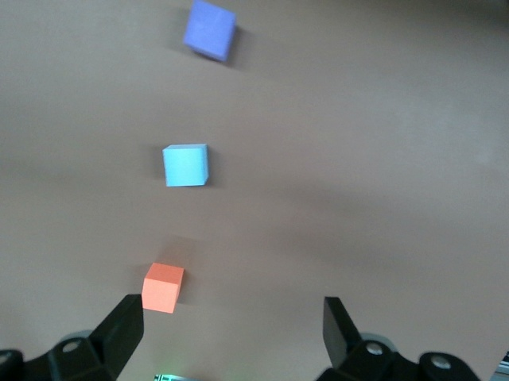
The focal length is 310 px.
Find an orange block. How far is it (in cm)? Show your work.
Location: (163, 286)
Edges: (157, 310), (166, 264)
Apparent size = √((166 - 157)² + (310 - 264)²) = 47 px
Physical size ≈ 8.4 cm
Distance from the camera = focal length × physical size / apparent size = 310 × 8.4 / 47 = 55.4 cm
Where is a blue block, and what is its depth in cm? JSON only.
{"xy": [186, 165], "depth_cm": 48.9}
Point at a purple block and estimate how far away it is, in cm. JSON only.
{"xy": [210, 29], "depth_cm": 43.8}
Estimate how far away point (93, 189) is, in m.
0.551
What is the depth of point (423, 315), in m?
0.668
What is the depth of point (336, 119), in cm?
54.0
